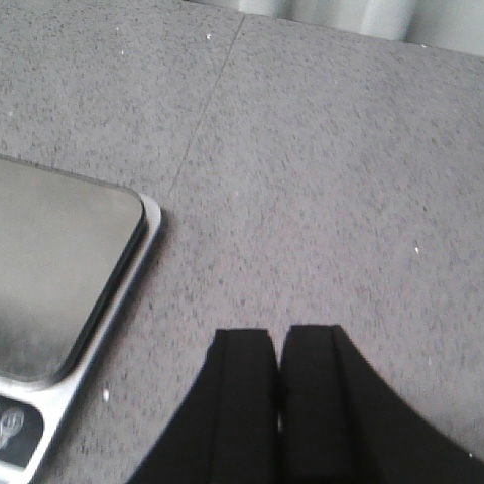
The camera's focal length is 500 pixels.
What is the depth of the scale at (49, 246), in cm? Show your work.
True span ≈ 17.2 cm
Edge pixels: (54, 170), (54, 437)
Span in the image = 437 - 170 = 267 px
Depth = focal length × true span / span in the image = 500 × 17.2 / 267 = 32.2 cm
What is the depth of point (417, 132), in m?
0.445
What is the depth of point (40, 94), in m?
0.438
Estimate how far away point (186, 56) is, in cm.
47.8
